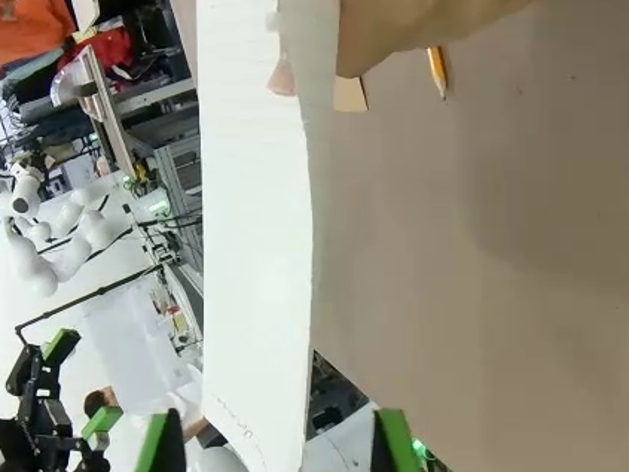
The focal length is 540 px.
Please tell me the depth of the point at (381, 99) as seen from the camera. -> 372 mm or so.
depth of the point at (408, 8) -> Its depth is about 153 mm.
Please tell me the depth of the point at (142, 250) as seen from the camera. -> Close to 2870 mm.
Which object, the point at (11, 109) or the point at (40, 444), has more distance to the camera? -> The point at (11, 109) lies farther out.
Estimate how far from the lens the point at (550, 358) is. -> Roughly 307 mm.
